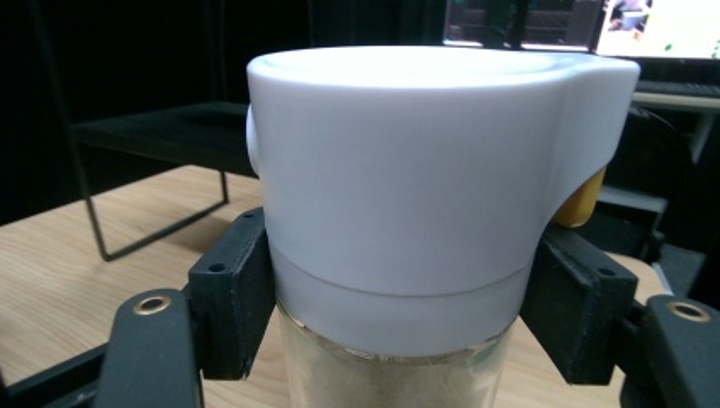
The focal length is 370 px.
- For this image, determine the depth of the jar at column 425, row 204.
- 0.056 metres
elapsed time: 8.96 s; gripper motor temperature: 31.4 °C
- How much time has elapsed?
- The elapsed time is 8.96 s.
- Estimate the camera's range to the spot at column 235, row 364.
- 0.072 metres
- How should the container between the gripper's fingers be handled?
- Keep it upright and hold it with a steady, gentle grip so that it doesn't slip or tip over.
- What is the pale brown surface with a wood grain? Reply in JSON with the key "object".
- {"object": "table"}
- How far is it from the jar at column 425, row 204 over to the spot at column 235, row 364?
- 0.049 metres
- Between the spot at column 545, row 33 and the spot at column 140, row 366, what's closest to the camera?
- the spot at column 140, row 366
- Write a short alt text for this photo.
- A robot gripper closes around a clear container with a white top above a wooden table.
